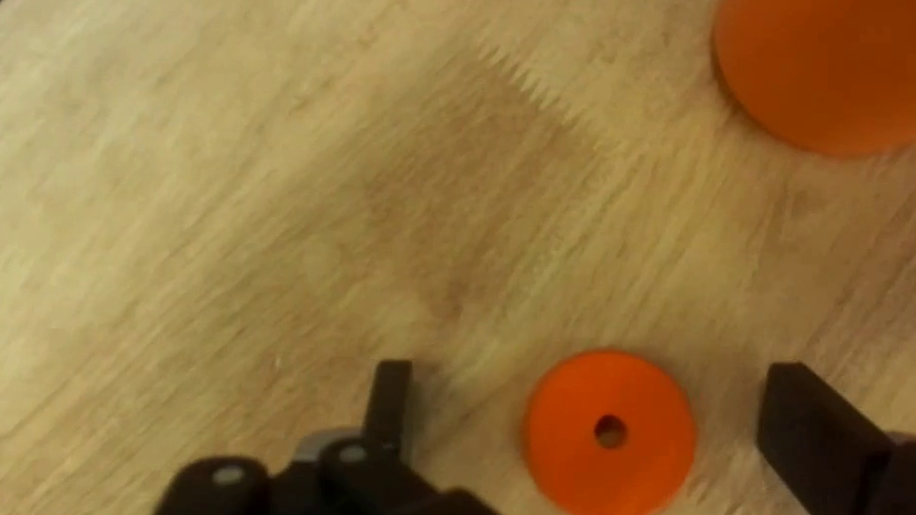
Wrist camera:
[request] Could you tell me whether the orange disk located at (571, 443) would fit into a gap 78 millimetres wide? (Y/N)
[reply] Y
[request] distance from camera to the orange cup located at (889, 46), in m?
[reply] 0.113 metres
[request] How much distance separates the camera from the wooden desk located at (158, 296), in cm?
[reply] 16.9 centimetres
